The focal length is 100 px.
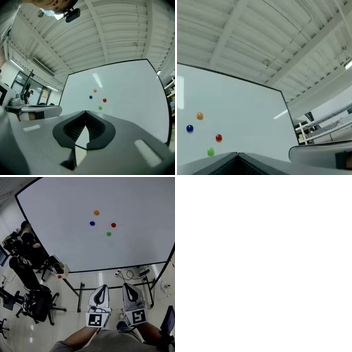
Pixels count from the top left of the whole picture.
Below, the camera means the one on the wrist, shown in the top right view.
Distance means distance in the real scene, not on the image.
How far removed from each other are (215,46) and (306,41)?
1692mm

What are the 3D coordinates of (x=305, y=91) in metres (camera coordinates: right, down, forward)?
(1.389, 0.106, 3.544)

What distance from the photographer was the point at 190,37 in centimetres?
128.4

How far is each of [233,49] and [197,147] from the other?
67.60 inches

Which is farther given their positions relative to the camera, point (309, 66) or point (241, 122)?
point (309, 66)

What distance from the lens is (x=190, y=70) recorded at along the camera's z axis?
19.30 inches

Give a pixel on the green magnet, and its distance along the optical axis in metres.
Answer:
(210, 151), 0.314 metres

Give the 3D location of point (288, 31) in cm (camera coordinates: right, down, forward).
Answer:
(44.5, -96.3, 175.6)

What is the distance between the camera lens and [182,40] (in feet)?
4.107

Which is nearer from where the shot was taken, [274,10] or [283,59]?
[274,10]

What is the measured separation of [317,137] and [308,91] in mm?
1961

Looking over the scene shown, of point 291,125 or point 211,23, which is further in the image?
point 211,23

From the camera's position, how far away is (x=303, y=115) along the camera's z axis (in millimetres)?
4632

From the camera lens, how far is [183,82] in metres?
0.415

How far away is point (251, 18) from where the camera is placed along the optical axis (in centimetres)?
142.7

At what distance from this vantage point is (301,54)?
2118 millimetres

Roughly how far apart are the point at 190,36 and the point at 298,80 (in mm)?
2716

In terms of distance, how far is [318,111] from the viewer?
4152 mm
